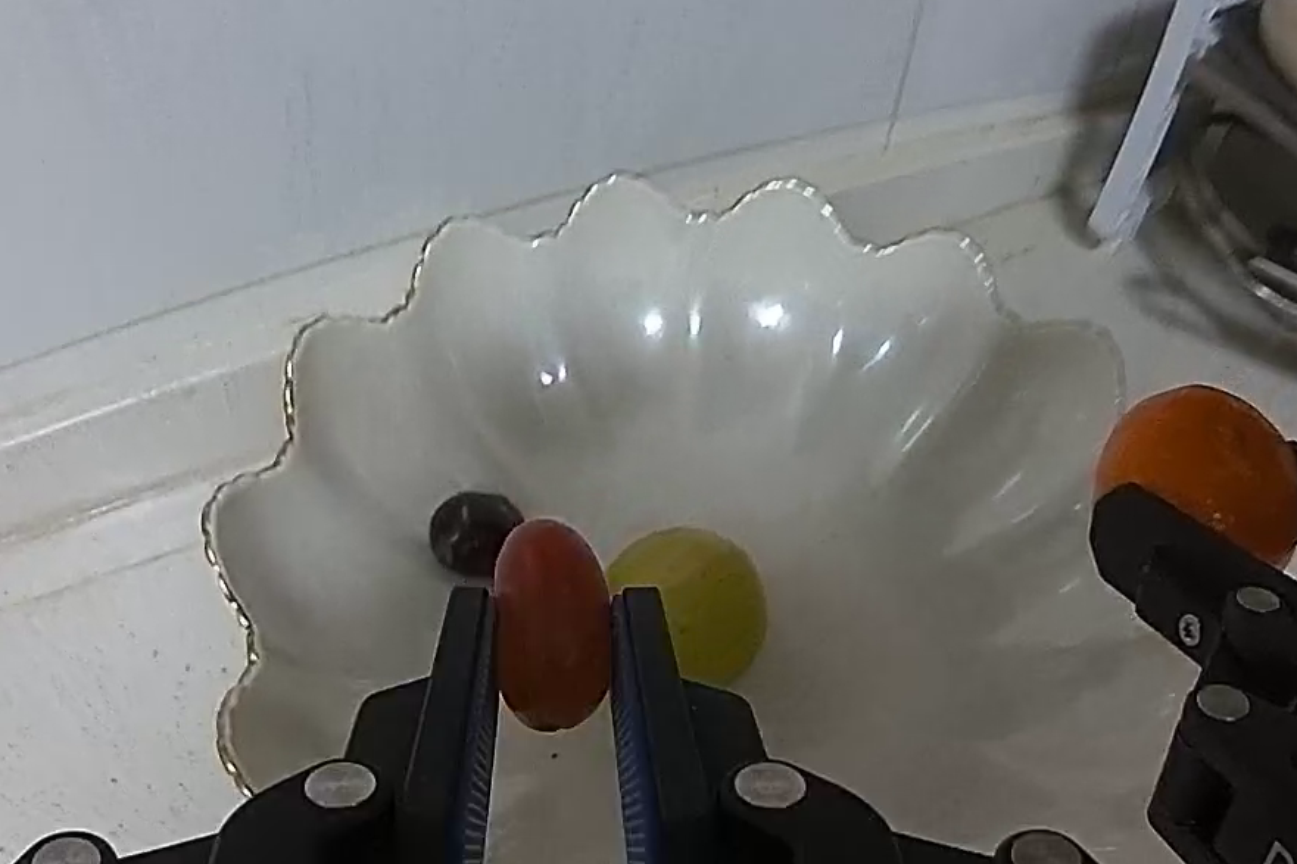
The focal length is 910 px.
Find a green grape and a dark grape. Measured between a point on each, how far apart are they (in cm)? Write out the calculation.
Green grape: at (704, 599), depth ≈ 22.7 cm
Dark grape: at (468, 529), depth ≈ 26.2 cm
Offset in the image plane ≈ 6.5 cm
Depth offset = 26.2 - 22.7 = 3.5 cm
Total distance = √(offset in the image plane² + depth offset²) = √(6.5² + 3.5²) = 7.4 cm
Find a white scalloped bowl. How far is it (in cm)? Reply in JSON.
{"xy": [859, 327], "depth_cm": 30.7}
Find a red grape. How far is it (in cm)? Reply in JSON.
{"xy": [552, 621], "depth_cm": 11.2}
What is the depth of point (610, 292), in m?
0.310
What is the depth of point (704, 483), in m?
0.302
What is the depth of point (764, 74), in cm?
32.1
